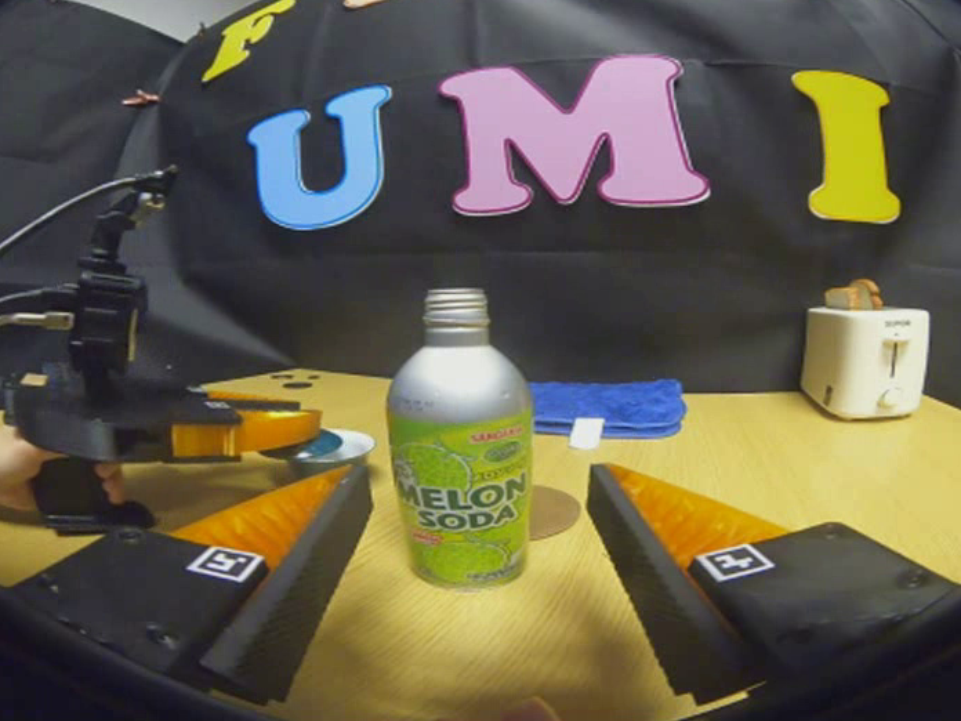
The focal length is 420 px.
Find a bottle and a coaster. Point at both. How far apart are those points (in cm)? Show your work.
Bottle: pixel (456, 399), depth ≈ 16.8 cm
Coaster: pixel (554, 513), depth ≈ 26.8 cm
Difference across the image ≈ 13.0 cm
Depth difference = 26.8 - 16.8 = 10.0 cm
Distance = √(difference across the image² + depth difference²) = √(13.0² + 10.0²) = 16.4 cm
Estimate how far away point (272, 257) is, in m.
0.689
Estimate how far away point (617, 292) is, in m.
0.553
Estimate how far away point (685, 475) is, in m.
0.311
